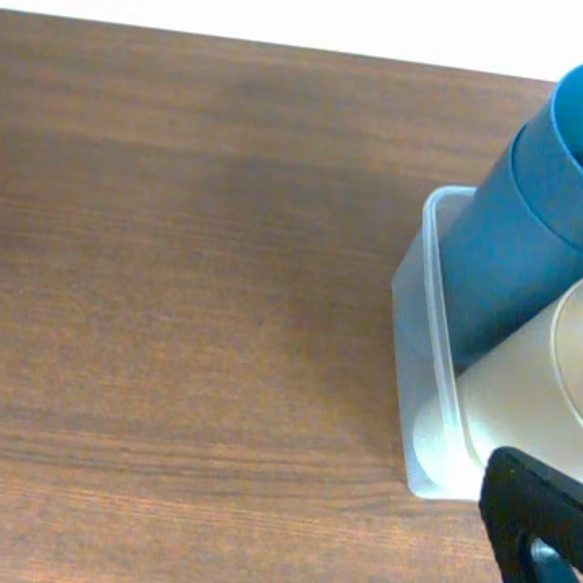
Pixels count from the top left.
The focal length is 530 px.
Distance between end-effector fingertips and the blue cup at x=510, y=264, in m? 0.217 meters
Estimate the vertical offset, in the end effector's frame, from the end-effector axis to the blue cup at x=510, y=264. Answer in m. 0.029 meters down
